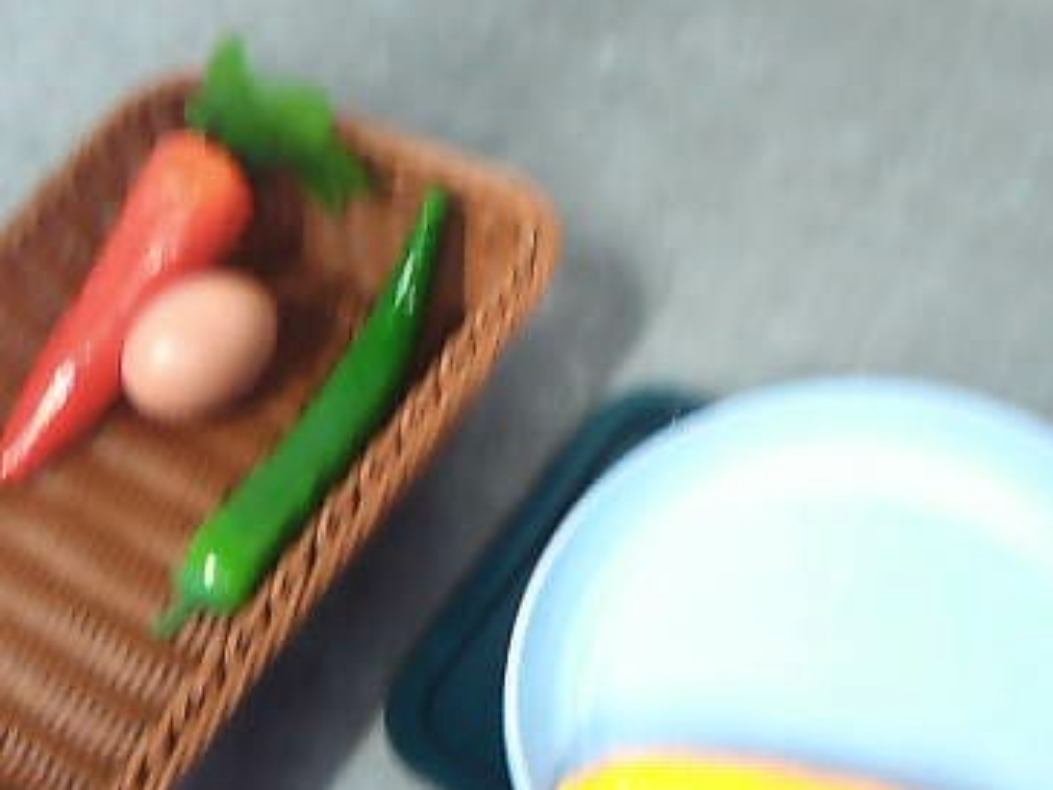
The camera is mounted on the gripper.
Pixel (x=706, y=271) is 0 centimeters above the table.
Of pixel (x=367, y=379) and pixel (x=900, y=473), pixel (x=367, y=379) is higher.
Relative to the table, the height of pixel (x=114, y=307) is 6 centimeters.
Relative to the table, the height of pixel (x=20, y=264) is 5 centimeters.
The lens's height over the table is 38 centimeters.
